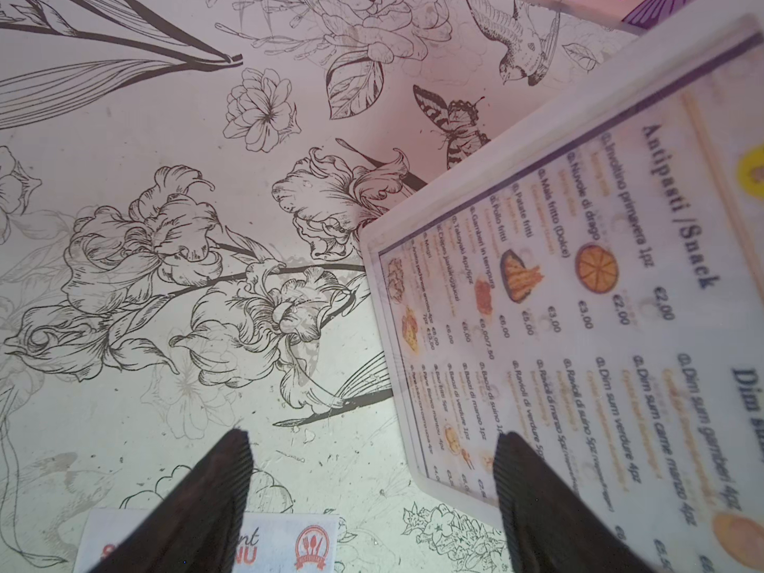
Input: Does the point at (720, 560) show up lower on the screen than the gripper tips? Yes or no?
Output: yes
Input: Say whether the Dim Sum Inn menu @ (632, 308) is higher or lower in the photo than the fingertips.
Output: higher
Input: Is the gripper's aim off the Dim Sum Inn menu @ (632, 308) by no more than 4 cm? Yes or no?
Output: no
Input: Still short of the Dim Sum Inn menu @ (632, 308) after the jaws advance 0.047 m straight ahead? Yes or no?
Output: no
